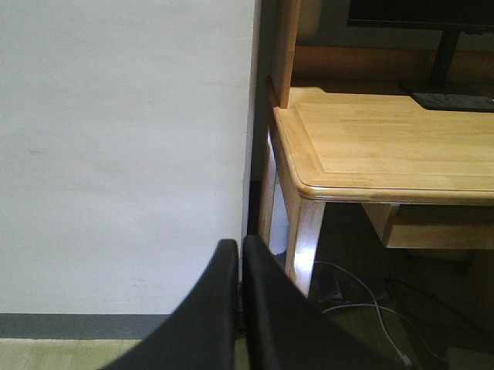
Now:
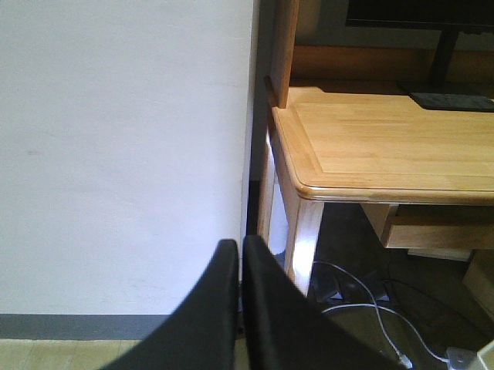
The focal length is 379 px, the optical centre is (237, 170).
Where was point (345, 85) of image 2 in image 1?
[346, 86]
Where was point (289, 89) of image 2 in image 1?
[291, 89]
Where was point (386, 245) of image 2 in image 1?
[387, 245]
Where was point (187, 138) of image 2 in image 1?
[188, 138]
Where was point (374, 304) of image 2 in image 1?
[375, 304]
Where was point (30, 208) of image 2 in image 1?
[31, 208]
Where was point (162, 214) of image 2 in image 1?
[163, 214]
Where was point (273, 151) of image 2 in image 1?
[274, 151]
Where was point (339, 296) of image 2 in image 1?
[340, 296]
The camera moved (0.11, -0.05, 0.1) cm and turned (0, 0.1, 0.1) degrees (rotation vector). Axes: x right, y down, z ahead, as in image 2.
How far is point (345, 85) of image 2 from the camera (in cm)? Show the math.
In image 1: (346, 86)
Lens distortion: small
Corrected for the turn = (346, 86) rotated by (0, -0.1, -0.1) degrees = (345, 86)
Disparity in y = 86 - 85 = 1 px, too small to triangulate
Depth by eye ≈ 92.1 cm
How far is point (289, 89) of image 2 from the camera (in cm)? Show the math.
In image 1: (291, 89)
Lens distortion: small
Corrected for the turn = (291, 89) rotated by (0, -0.1, -0.1) degrees = (290, 89)
Disparity in x = 290 - 289 = 1 px, too small to triangulate
Depth by eye ≈ 88.3 cm
